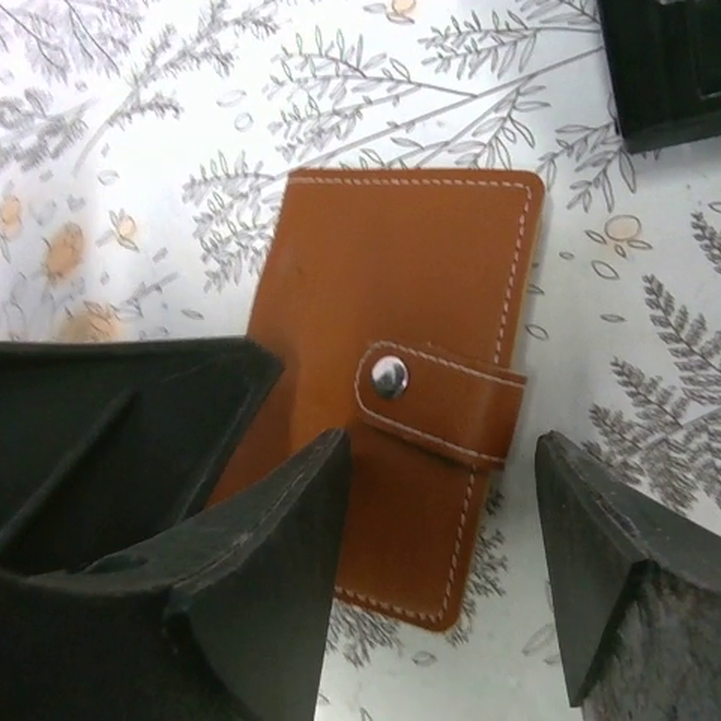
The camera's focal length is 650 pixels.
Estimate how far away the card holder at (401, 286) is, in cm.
15.4
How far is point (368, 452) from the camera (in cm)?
15.0
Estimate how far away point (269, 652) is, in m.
0.086
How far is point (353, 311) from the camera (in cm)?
16.0
